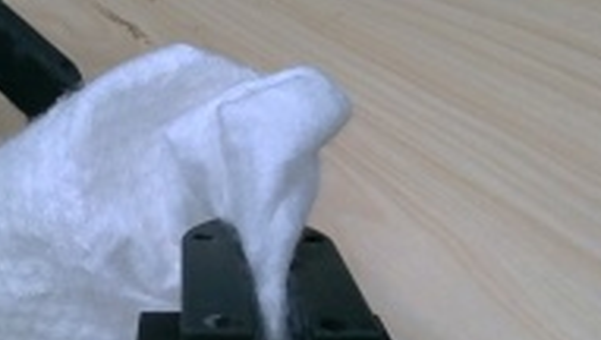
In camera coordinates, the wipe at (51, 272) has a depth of 10 cm.
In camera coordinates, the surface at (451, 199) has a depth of 24 cm.
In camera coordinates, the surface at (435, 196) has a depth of 24 cm.
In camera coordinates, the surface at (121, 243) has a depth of 10 cm.
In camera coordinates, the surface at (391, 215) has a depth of 24 cm.
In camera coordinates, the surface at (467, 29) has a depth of 31 cm.
